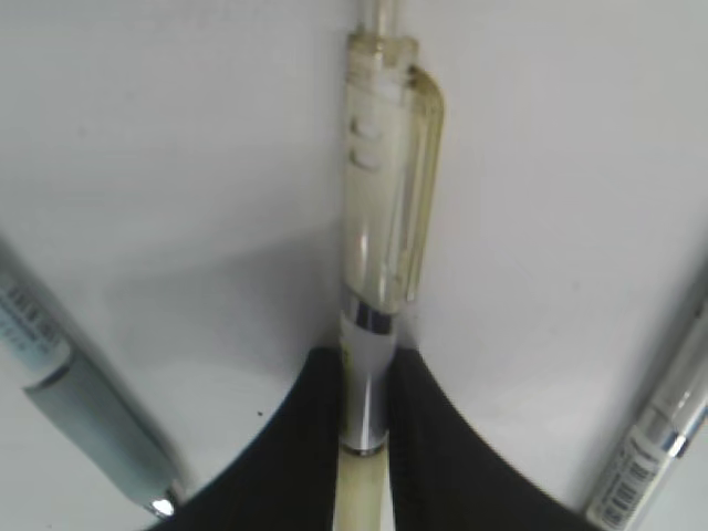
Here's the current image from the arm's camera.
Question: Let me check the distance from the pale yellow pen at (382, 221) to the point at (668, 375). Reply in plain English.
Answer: About 7.3 centimetres apart.

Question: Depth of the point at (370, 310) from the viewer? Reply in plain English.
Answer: Looks like 10.4 centimetres.

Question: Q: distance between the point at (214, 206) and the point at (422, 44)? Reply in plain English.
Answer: I'd say 4.6 centimetres.

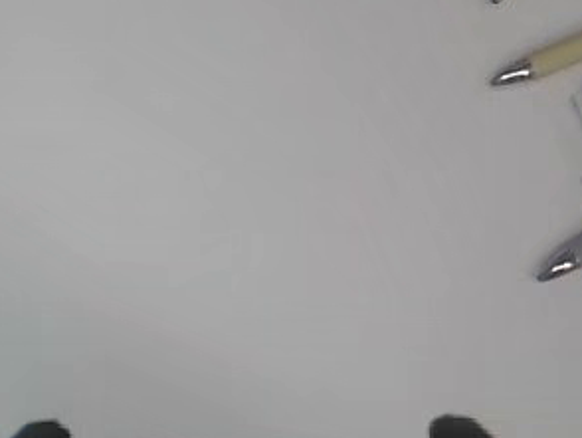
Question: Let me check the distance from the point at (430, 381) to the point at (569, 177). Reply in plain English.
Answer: About 10.2 centimetres apart.

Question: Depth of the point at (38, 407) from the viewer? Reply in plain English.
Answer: Looks like 36.8 centimetres.

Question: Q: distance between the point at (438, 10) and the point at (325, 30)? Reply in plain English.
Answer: I'd say 4.8 centimetres.

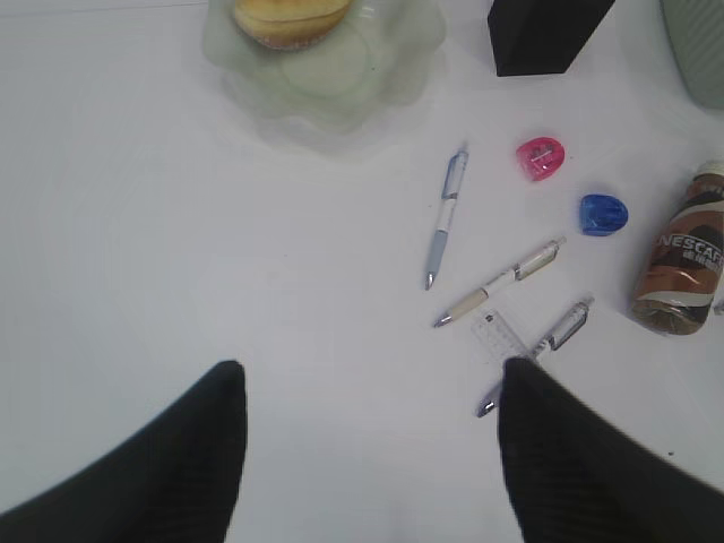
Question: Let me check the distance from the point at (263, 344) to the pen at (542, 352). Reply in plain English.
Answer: About 23.9 centimetres apart.

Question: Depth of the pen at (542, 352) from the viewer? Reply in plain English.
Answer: Looks like 47.8 centimetres.

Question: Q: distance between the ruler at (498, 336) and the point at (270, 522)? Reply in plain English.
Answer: I'd say 23.9 centimetres.

